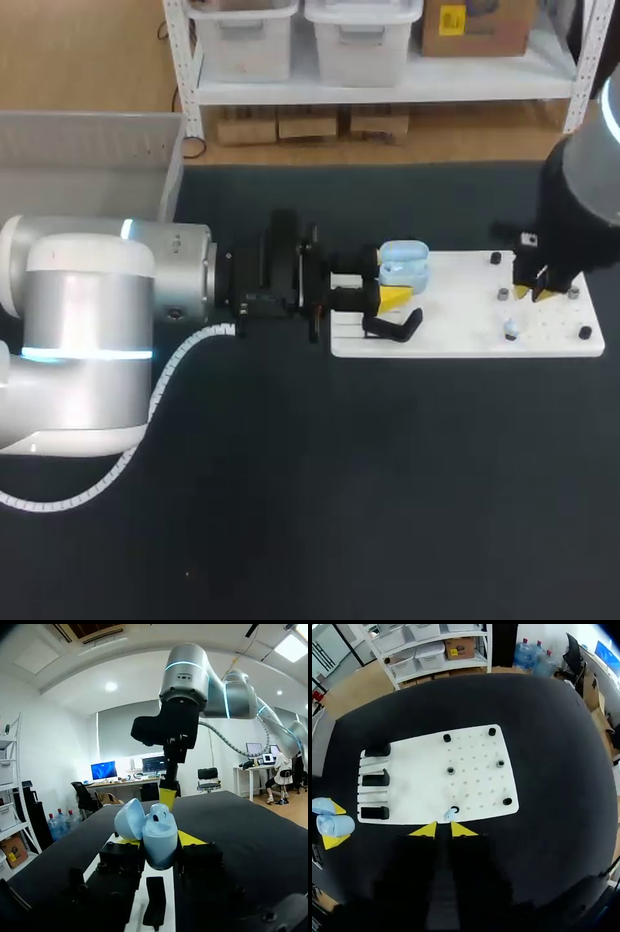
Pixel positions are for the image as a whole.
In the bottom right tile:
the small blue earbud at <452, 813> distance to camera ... 19.9 cm
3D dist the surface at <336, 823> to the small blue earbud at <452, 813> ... 15.6 cm
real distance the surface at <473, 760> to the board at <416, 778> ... 9.9 cm
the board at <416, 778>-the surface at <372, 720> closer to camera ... the board at <416, 778>
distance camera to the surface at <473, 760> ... 22.1 cm
